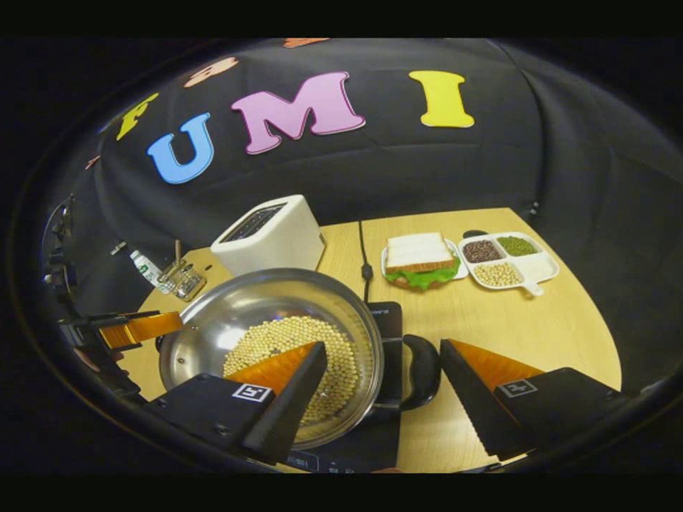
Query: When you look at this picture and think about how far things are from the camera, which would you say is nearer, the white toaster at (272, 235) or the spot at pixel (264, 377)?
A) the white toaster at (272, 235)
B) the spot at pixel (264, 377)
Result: B)
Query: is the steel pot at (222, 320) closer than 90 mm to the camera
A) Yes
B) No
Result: B)
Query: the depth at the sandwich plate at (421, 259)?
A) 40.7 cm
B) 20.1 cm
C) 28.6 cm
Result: C)
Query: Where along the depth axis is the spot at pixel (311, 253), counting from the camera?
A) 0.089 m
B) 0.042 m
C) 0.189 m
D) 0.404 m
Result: D)
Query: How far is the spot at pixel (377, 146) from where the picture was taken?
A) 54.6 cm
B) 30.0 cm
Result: A)
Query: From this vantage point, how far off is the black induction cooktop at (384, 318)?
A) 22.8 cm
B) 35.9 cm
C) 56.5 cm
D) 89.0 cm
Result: A)
